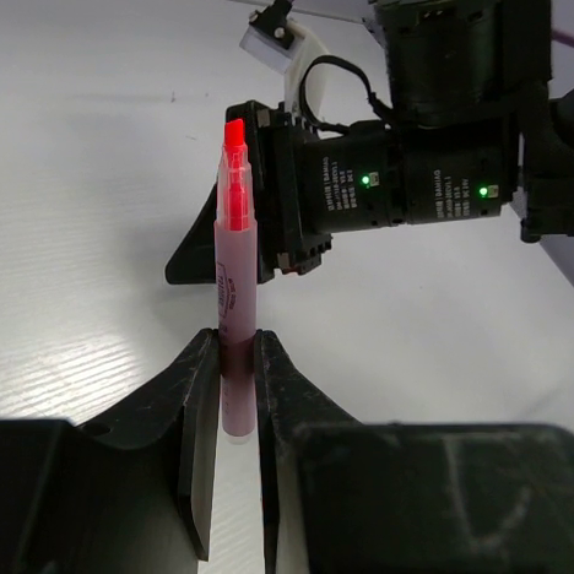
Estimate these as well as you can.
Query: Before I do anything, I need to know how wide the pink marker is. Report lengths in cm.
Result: Around 1 cm.
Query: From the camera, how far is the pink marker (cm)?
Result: Around 12 cm.
